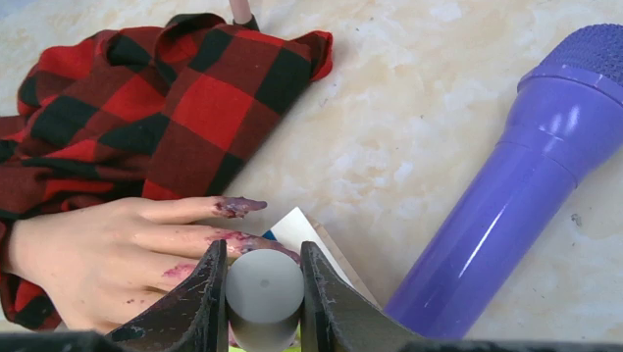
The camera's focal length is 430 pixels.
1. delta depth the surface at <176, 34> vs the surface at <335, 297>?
approximately 8.4 inches
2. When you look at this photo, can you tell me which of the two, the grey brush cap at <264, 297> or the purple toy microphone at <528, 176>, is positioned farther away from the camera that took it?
the purple toy microphone
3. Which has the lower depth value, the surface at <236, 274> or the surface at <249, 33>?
the surface at <236, 274>
